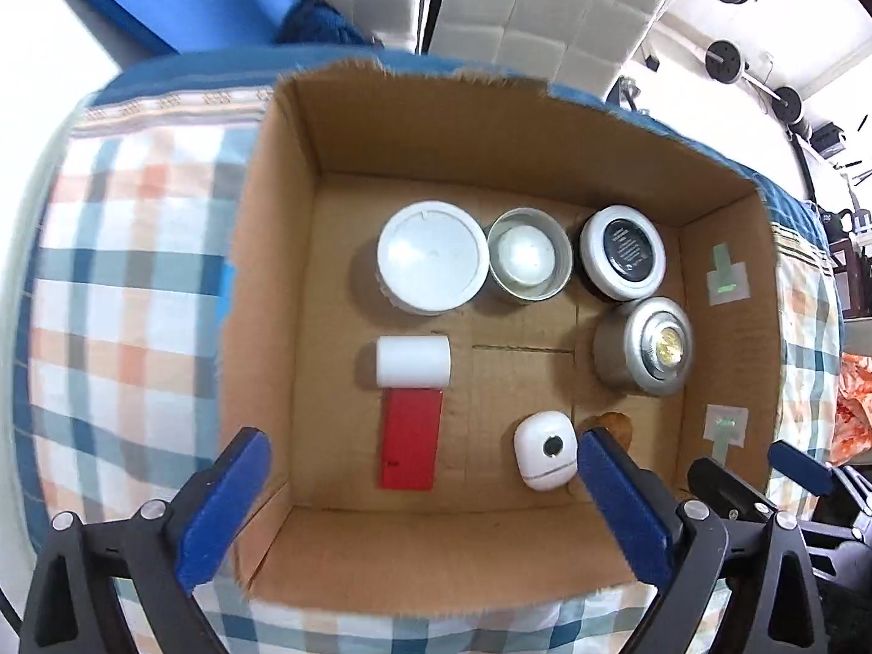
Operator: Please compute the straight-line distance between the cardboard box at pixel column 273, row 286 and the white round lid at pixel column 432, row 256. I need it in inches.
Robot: ~3.6 inches.
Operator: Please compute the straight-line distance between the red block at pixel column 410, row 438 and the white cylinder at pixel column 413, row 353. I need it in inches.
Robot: ~2.2 inches.
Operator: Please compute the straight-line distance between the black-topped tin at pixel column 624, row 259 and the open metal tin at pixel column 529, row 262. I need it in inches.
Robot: ~3.0 inches.
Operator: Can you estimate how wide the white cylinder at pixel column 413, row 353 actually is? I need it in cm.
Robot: ~4.4 centimetres.
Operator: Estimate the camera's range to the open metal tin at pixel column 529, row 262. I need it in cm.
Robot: ~24.2 centimetres.
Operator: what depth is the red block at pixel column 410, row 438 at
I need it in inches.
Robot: ~9.1 inches.
